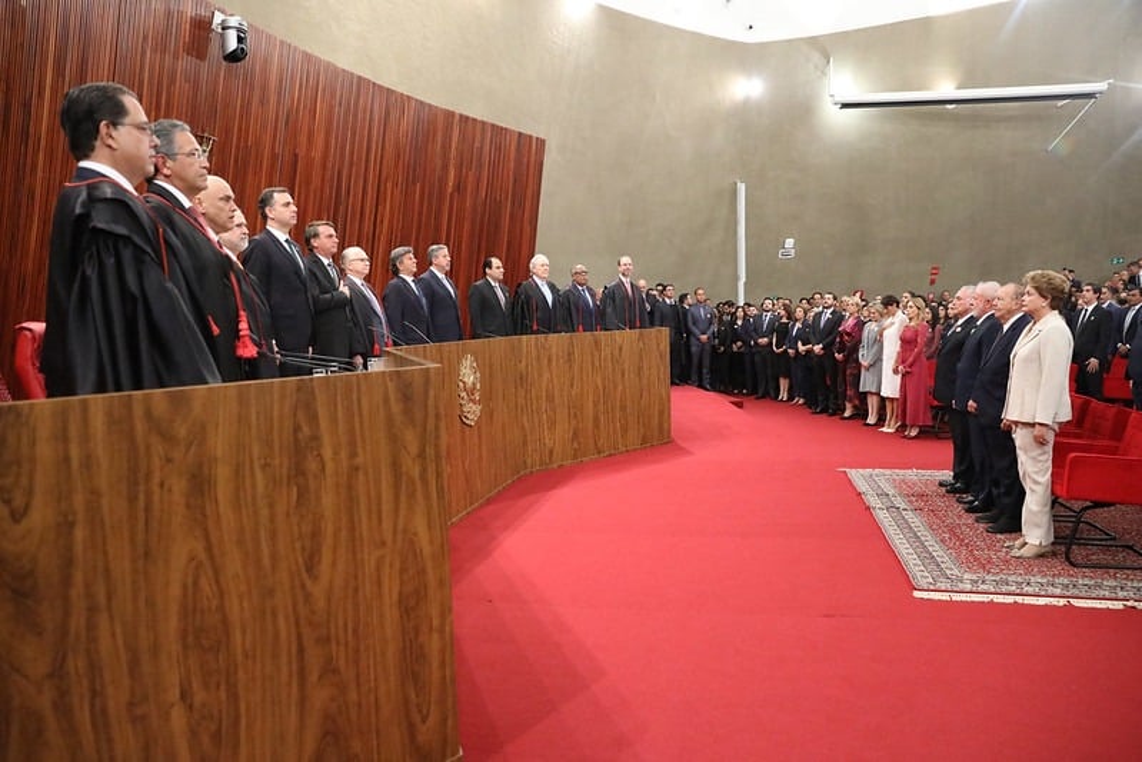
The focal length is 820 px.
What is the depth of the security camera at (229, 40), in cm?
499.6
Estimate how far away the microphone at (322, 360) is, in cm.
282.8
